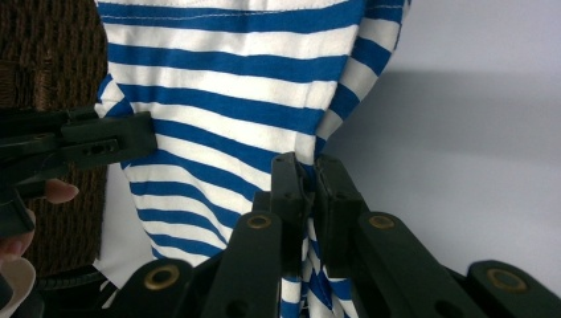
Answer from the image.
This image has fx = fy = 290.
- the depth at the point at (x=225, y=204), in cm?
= 13.5
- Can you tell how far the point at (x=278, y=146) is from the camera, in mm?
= 101
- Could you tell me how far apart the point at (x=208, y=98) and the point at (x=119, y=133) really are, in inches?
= 2.2
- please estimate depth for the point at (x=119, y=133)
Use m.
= 0.146
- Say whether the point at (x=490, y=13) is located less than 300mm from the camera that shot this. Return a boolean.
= true
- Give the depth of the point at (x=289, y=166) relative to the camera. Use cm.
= 8.9
